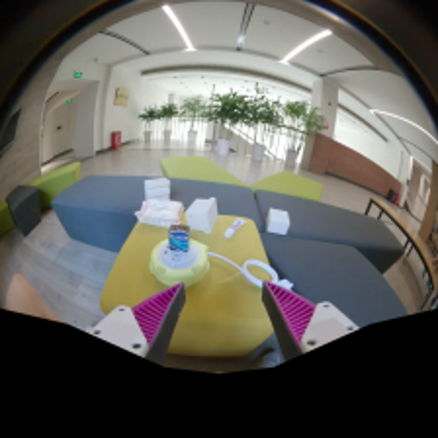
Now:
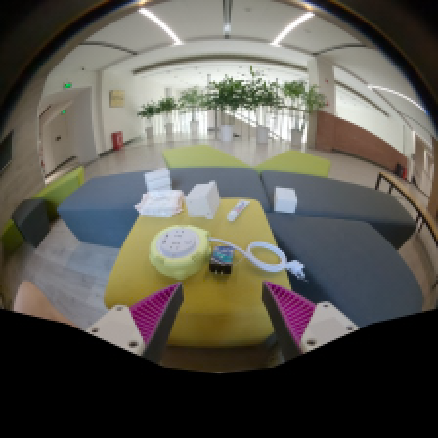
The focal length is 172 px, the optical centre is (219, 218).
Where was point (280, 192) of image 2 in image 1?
[274, 213]
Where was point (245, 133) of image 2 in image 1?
[241, 149]
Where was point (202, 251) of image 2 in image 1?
[201, 264]
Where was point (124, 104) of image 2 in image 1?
[127, 104]
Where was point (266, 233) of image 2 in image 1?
[260, 252]
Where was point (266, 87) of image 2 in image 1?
[269, 104]
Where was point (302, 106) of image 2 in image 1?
[300, 127]
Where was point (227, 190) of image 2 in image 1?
[224, 207]
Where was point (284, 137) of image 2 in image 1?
[279, 157]
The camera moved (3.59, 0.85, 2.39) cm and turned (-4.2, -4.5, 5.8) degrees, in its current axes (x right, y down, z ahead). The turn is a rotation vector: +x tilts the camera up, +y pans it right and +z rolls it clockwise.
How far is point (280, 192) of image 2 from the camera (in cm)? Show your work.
In image 1: (274, 213)
Lens distortion: small
Without the rotation = (274, 213) rotated by (4.2, 4.5, -5.8) degrees = (288, 194)
Disparity in x = 288 - 280 = 8 px, too small to triangulate
Estimated depth: about 62.7 cm
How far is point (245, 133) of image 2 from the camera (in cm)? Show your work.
In image 1: (241, 149)
Lens distortion: too large to triangulate
Estimated depth: about 457.3 cm
